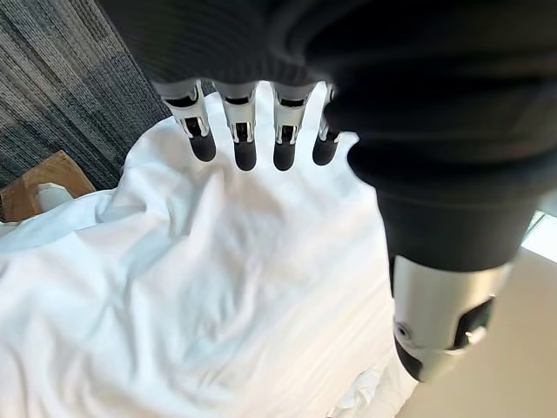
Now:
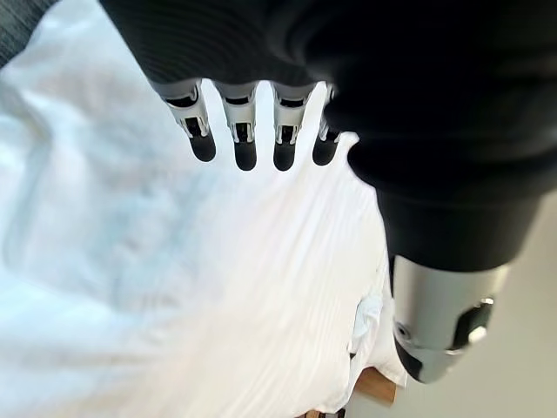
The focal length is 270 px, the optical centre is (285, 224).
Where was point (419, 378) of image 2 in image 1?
on the gripper
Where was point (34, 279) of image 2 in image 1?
[144, 294]
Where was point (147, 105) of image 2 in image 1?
[266, 187]
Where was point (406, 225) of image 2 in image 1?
on the gripper
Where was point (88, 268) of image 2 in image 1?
[181, 300]
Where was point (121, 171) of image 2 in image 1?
[229, 234]
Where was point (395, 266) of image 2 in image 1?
on the gripper
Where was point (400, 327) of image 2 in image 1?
on the gripper
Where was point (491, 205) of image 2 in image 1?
on the gripper
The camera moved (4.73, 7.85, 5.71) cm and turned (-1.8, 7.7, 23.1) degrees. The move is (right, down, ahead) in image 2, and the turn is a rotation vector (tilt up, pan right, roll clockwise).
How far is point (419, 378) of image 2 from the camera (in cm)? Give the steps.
In image 1: it moves with the camera, so can't triangulate
Estimated depth ≈ 11.2 cm
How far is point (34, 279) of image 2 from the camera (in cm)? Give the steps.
In image 1: (144, 294)
Lens distortion: small
With the camera's turn undone = (144, 294) rotated by (1.8, -7.7, -23.1) degrees = (138, 350)
Parallax in x = 138 - 34 = 104 px
Pixels from centre = 138 - 285 = -147 px
Depth = (focal length × move right - pixels from centre × move ahead) / parallax = (270 × 4.73 - (-147) × 5.71) / 104 = (1277.1 - (-839.37)) / 104 = 2116.47 / 104 = 20.4 cm
